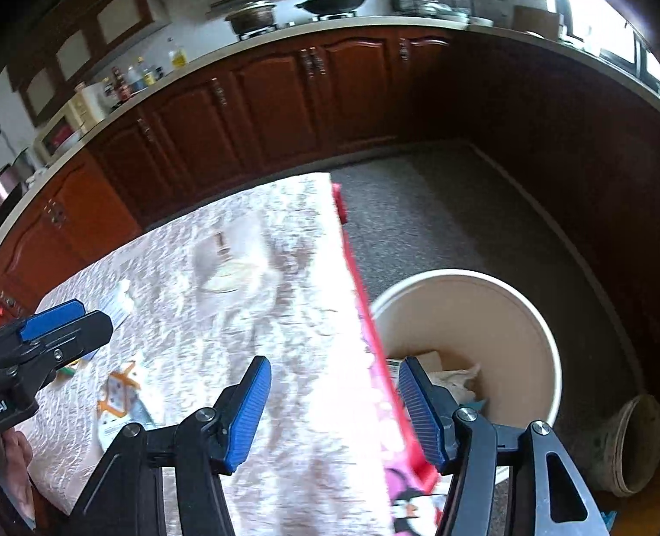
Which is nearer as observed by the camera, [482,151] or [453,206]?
[453,206]

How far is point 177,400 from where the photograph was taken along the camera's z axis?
18.9 centimetres

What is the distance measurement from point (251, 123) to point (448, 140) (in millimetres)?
1082

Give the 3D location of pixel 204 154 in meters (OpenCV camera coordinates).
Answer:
(-0.620, -0.581, 1.141)

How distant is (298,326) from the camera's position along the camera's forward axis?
212mm

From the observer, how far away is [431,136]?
1302 millimetres

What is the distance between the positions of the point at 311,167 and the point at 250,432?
4.611 ft

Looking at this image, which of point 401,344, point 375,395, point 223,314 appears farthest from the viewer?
point 401,344

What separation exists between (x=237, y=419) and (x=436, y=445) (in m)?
0.06

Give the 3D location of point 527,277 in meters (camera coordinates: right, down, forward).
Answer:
(0.722, 0.018, 0.782)

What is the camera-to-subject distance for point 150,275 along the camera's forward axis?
31.4 centimetres

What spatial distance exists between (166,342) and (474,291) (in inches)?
14.92

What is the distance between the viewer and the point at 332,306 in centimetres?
21.7

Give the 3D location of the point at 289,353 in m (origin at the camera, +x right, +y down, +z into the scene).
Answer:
(-0.031, 0.066, 0.198)

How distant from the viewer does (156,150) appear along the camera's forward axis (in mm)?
1034

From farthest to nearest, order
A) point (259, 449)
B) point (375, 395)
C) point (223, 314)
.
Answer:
point (223, 314)
point (375, 395)
point (259, 449)

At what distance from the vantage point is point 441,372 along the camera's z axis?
42.6cm

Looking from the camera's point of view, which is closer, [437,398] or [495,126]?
[437,398]

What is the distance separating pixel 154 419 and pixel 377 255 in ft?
2.89

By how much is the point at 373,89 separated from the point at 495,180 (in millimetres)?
755

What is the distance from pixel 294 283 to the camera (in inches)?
9.45

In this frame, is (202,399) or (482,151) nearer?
(202,399)

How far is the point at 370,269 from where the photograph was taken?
0.93m
